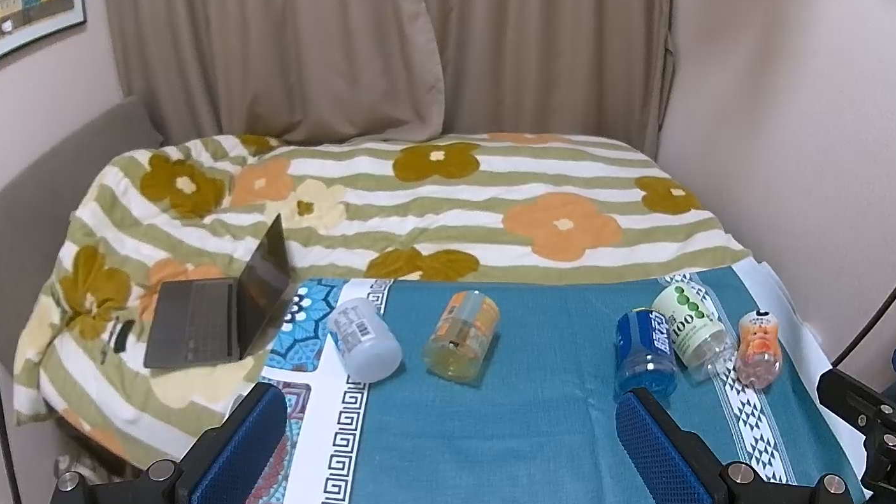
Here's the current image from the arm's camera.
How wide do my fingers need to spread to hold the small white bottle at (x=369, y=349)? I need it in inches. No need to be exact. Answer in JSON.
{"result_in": 2}

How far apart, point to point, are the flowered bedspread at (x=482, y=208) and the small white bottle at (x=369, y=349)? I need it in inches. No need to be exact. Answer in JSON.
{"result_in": 27}

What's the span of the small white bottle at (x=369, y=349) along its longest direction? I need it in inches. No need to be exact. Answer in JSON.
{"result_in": 4}

